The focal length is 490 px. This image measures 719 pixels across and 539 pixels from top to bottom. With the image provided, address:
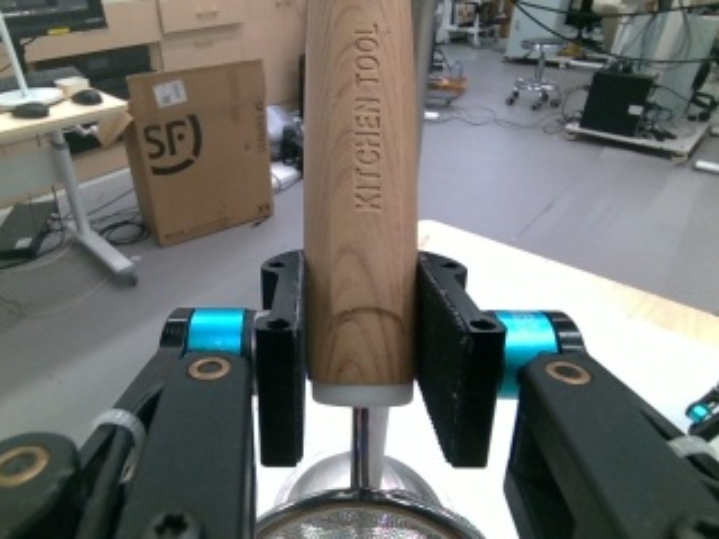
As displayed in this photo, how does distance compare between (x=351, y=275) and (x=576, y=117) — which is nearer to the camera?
(x=351, y=275)

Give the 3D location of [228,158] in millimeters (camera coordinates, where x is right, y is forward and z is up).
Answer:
(-522, 1879, 440)

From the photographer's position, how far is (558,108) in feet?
12.212

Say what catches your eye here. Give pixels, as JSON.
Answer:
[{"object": "mesh bowl", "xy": [358, 517]}]

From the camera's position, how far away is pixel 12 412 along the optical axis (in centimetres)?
116.3

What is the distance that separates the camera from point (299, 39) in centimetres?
323.0

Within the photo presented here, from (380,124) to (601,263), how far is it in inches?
83.91

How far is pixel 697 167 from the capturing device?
2.952 meters

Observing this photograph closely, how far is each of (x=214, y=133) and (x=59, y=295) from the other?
2.638 ft

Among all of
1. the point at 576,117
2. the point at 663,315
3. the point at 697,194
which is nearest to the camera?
the point at 663,315

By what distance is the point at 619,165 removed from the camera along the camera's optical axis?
9.664 ft

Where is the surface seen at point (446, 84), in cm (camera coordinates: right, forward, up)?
(67.6, 395.2, 148.0)

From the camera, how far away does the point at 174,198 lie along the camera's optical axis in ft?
5.922

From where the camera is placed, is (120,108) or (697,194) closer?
(120,108)

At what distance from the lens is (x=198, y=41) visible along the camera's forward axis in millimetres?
2636

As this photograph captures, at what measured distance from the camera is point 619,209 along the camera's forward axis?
2.443m

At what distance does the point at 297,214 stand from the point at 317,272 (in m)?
2.125

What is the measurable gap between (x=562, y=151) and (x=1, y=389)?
3.083m
